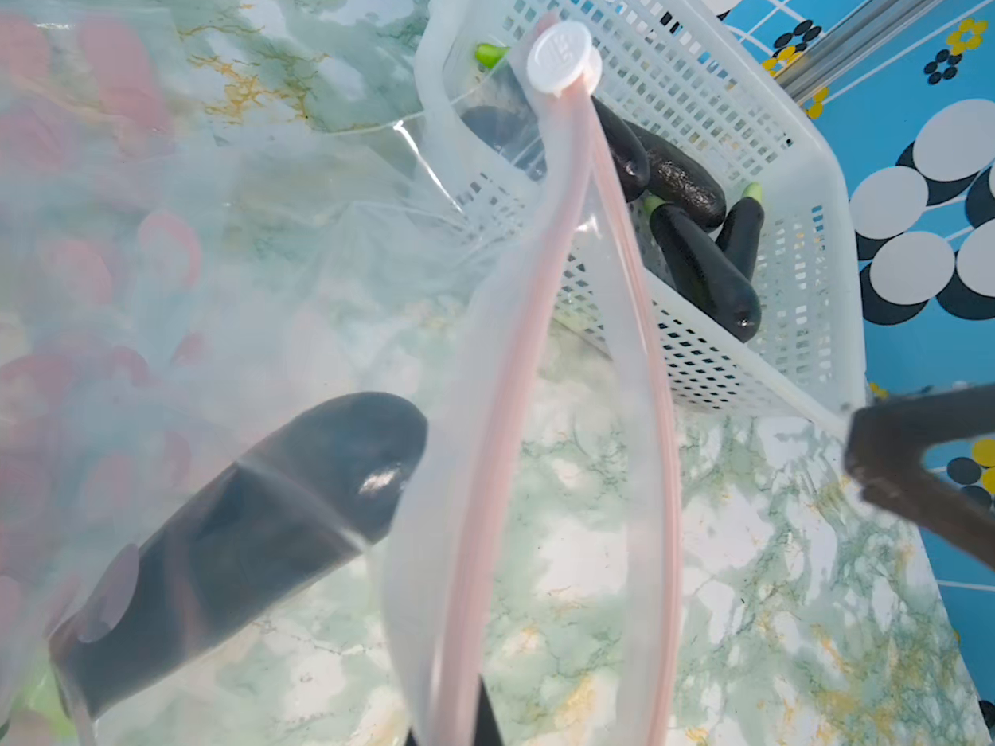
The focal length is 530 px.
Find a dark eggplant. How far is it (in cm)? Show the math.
Position in the image: (696, 259)
Opposite edges: (650, 217), (755, 332)
Size in pixels = √((755 − 650)² + (332 − 217)²) = 156 px
Physical size ≈ 12.0 cm
Depth = focal length × physical size / size in pixels = 530 × 12.0 / 156 = 40.8 cm
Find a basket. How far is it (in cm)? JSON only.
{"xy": [680, 80], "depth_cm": 44.4}
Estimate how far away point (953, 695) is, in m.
0.52
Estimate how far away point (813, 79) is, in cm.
69.6
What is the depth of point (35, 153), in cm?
24.7
